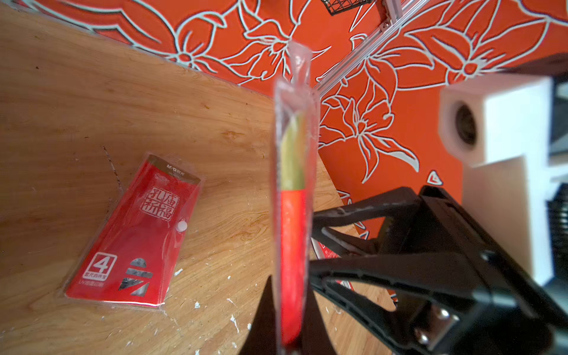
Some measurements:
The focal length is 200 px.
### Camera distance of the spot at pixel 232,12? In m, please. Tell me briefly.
The distance from the camera to the spot at pixel 232,12 is 0.394 m.

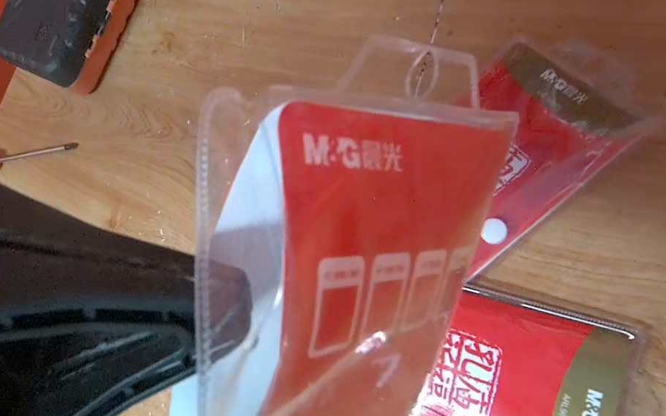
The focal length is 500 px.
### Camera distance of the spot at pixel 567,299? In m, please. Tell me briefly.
The distance from the camera to the spot at pixel 567,299 is 0.276 m.

